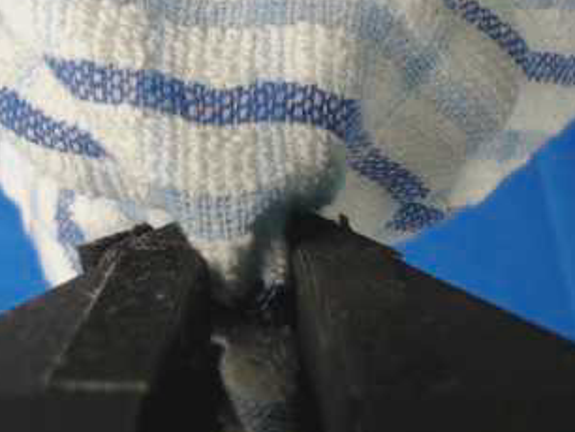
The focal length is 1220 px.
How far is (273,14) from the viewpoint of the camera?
5.21 inches

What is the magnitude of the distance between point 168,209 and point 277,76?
0.061 ft

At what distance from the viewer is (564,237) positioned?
548 millimetres

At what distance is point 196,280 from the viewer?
0.12 metres

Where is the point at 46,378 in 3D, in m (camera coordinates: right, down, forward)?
(-0.018, 0.012, 0.090)

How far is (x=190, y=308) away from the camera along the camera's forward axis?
0.12 metres

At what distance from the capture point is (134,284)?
115mm

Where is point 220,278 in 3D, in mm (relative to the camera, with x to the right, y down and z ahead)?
(-7, 7, 133)

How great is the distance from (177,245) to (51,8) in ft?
0.10

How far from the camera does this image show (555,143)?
1.836 ft

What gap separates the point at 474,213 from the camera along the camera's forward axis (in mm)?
548

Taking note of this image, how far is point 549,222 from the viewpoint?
55.0 cm

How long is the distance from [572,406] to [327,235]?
0.172 ft

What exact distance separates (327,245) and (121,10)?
0.110 ft

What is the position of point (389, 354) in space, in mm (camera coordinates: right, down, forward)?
(8, 11, 96)

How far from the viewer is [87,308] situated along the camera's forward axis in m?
0.11
